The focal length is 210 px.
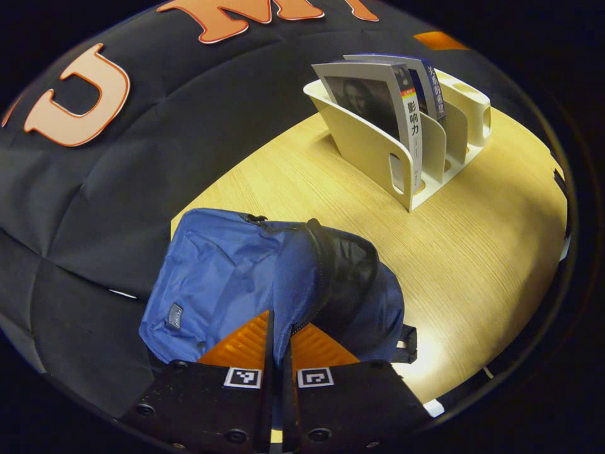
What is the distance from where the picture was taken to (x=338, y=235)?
1.016 ft

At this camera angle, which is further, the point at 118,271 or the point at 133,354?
the point at 118,271

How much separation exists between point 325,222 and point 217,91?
18.05 inches

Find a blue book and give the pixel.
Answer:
(428, 85)

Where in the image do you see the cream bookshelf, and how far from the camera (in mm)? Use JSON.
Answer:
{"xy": [372, 154], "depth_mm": 298}

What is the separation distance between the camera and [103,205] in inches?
15.21

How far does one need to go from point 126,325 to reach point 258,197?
626mm

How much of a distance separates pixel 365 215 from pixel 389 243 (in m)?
0.07

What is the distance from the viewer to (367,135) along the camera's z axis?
0.852 feet

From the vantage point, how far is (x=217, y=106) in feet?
1.34

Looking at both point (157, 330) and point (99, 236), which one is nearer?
point (157, 330)

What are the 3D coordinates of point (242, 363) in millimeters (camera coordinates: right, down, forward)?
(-24, 70, 69)

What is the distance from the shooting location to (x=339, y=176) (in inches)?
16.77

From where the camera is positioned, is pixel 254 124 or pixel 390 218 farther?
pixel 254 124

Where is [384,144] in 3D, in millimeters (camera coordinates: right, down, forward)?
(115, -125, 235)

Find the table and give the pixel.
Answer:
(468, 253)

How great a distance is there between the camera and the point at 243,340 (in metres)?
0.09

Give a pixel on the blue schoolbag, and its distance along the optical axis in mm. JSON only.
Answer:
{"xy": [222, 277], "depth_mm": 289}

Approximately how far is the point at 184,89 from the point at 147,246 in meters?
0.61

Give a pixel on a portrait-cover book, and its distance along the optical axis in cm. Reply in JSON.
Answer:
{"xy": [366, 101], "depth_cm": 22.4}

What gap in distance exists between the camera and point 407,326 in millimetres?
218

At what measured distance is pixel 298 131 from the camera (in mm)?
573
